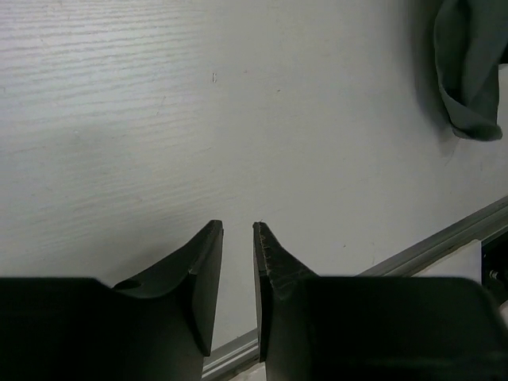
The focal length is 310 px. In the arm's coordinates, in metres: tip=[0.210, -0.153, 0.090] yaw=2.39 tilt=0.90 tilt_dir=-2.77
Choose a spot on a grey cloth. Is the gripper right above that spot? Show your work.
Grey cloth: at (470, 27)
Going straight down, the gripper lands at: (187, 207)
Gap right in the image ~ 0.264 m
Gap up in the image ~ 0.159 m
Image right, in the arm's axes = (cos(yaw), sin(yaw)) = (cos(2.39), sin(2.39)) = (-0.731, 0.683)
Image up, in the arm's axes = (-sin(yaw), cos(yaw)) = (-0.683, -0.731)
Move = gap right * image right + gap up * image up = 0.264 * (-0.731, 0.683) + 0.159 * (-0.683, -0.731) = (-0.302, 0.064) m
New position = tip + move = (0.210, -0.153) + (-0.302, 0.064) = (-0.092, -0.089) m
Distance to move = sqrt((-0.302)**2 + 0.064**2) = 0.309 m
Lined up (within 0.02 m)? 0.309 >= 0.02, so no
